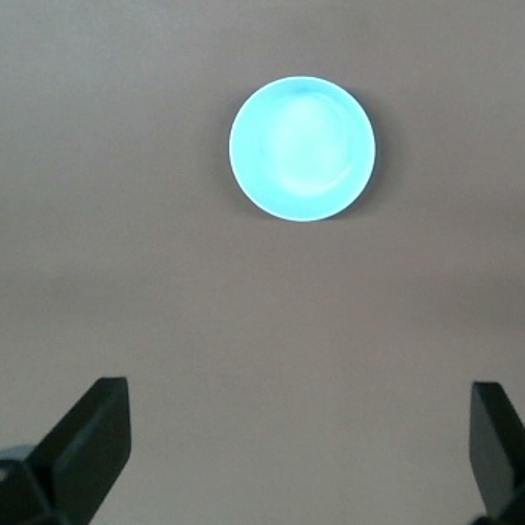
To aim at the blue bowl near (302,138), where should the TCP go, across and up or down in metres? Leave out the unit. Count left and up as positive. (+0.02, +0.06)
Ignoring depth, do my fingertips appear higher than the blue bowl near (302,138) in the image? no
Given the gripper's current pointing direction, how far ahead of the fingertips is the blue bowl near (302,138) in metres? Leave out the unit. 0.36
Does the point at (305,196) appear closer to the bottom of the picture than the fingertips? no
